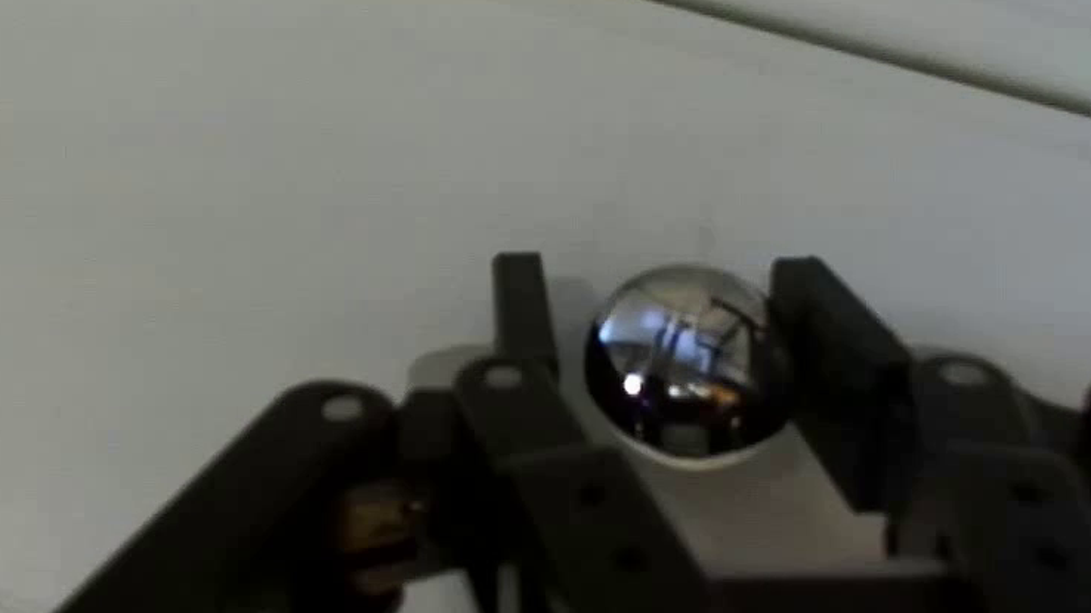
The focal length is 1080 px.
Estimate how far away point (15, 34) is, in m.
0.197
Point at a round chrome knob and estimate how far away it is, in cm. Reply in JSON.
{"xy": [689, 364], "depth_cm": 15.8}
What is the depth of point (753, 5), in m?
0.200
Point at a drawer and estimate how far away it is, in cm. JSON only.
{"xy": [108, 95], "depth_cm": 19.3}
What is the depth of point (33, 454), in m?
0.169
